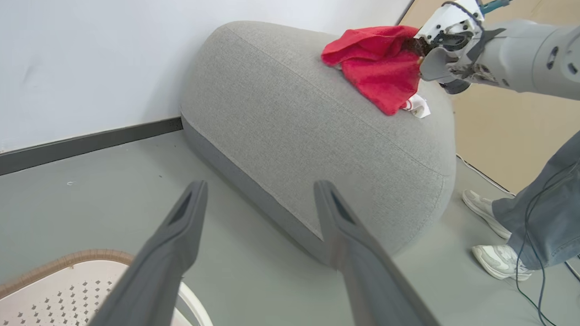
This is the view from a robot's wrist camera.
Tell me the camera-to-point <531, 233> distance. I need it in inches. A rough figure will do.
The depth is 36 in.
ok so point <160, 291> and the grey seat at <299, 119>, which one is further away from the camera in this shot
Probably the grey seat at <299, 119>.
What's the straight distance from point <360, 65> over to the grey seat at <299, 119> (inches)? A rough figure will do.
I get 5 in.
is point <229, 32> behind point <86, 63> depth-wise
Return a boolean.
True
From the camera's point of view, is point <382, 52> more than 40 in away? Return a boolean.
False
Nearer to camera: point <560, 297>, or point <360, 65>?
Point <360, 65> is the nearer one.
